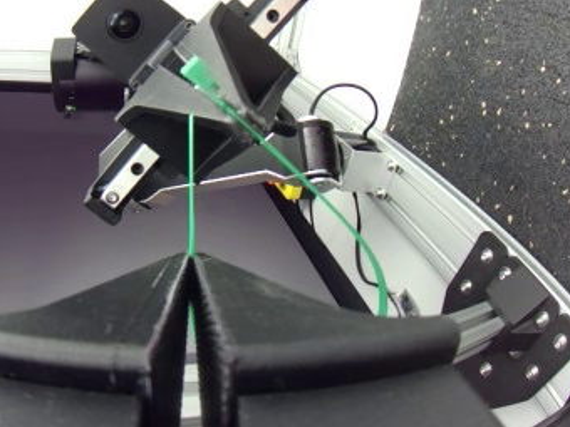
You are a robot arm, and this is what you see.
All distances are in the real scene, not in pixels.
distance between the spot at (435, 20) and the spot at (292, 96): 36 centimeters.
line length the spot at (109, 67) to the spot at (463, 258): 37 centimeters.
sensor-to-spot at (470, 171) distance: 39 centimeters.
